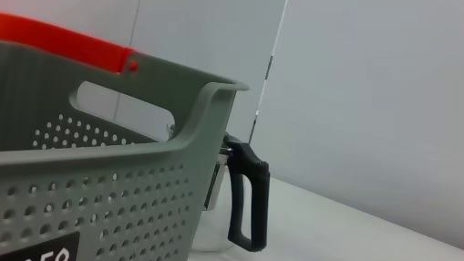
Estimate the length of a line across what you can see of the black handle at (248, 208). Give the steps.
Physical span ≈ 10.9 cm
Opposite edges: (247, 144), (250, 251)
Apparent span = √((250 − 247)² + (251 − 144)²) = 107 px
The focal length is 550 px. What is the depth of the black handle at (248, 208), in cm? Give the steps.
Depth = focal length × physical span ÷ apparent span = 550 × 10.9 ÷ 107 = 56.0 cm
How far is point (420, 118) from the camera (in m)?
0.869
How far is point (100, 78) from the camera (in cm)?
46.9
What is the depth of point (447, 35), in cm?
84.3
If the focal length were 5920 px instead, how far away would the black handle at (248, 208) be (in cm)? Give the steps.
Depth = focal length × physical span ÷ apparent span = 5920 × 10.9 ÷ 107 = 603.1 cm
